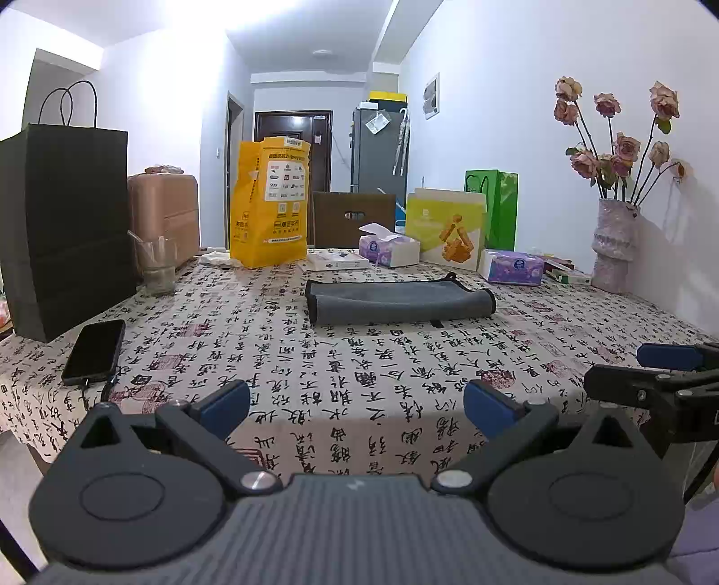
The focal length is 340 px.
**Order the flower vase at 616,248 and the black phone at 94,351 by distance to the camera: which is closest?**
black phone

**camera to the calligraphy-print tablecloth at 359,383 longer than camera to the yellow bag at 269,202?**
No.

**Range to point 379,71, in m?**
3.466

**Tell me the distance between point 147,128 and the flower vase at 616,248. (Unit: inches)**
137.4

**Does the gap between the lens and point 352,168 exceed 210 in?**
No.

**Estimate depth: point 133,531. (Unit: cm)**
3.7

